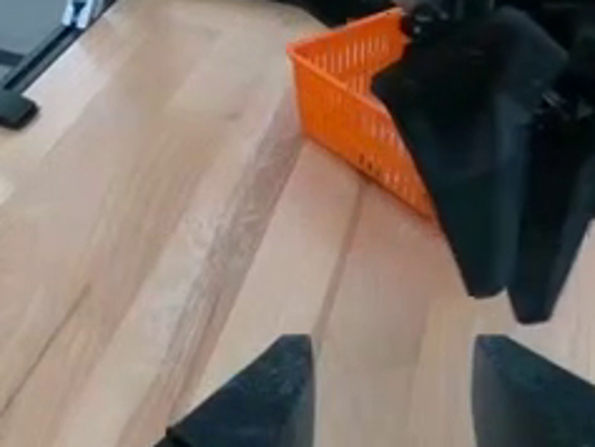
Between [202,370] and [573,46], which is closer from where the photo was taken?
[573,46]

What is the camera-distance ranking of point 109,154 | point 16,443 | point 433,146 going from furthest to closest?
1. point 109,154
2. point 16,443
3. point 433,146

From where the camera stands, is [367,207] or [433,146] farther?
[367,207]

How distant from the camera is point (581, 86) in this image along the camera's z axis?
27.1cm

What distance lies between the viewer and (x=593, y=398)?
8.4 centimetres

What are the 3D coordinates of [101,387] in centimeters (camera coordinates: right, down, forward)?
(-8.5, 7.1, 35.3)

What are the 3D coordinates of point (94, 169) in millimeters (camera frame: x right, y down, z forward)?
(-117, -31, 469)

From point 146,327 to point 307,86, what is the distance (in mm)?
185

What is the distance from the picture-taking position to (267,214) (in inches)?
17.97

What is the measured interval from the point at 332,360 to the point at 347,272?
6.1 cm

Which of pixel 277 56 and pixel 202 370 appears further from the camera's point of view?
pixel 277 56

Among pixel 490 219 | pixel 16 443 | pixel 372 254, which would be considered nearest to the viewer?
pixel 490 219

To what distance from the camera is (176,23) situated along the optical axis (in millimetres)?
617

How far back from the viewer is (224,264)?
420mm

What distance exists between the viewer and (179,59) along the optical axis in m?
0.575

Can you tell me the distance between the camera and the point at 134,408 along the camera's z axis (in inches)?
13.67

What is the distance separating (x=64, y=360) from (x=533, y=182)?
21.7cm

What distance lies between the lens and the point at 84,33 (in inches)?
23.15

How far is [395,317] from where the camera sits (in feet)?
1.331

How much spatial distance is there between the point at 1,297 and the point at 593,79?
0.279 m

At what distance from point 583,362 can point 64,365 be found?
24.7cm

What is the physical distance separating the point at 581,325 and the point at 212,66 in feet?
1.004

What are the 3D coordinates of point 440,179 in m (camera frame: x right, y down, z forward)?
(0.044, -0.013, 0.251)
